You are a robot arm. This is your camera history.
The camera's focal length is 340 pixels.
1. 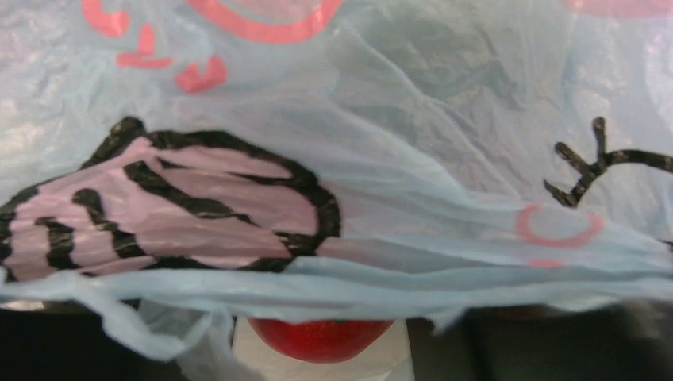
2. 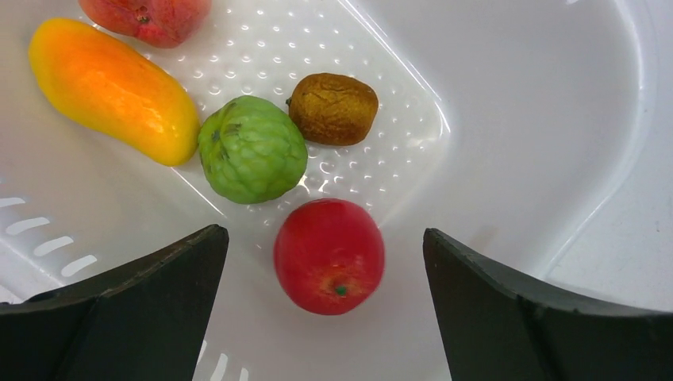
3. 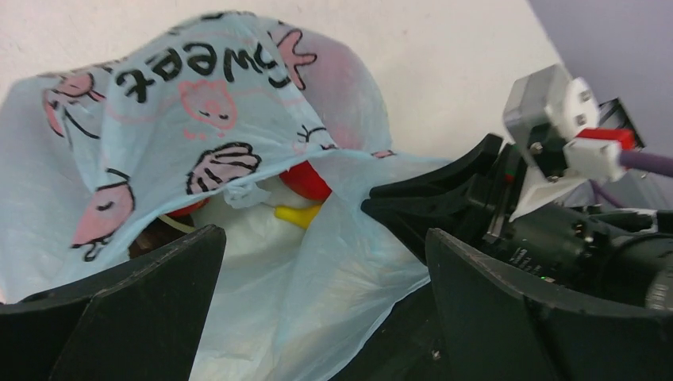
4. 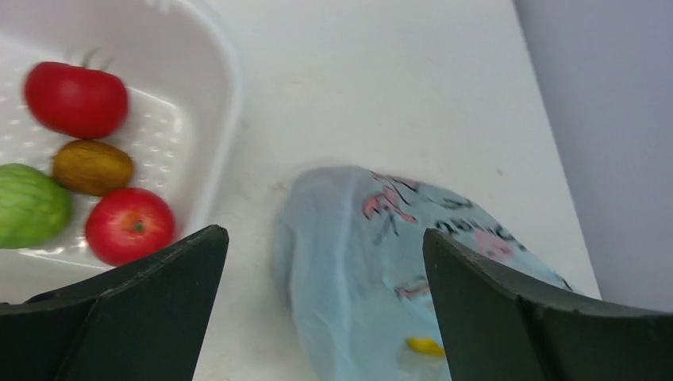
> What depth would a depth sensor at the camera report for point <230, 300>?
0.393 meters
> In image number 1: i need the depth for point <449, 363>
0.058 meters
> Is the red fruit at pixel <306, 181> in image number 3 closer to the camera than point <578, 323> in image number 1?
no
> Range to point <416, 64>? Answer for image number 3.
0.438 meters
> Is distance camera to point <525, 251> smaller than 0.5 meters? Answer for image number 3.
yes
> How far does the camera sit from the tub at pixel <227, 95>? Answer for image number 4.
0.291 meters
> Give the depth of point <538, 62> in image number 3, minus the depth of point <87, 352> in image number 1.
0.460 meters
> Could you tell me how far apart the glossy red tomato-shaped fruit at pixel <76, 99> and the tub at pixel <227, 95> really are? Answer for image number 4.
0.136 meters
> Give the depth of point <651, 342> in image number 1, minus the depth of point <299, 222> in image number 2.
-0.192 meters
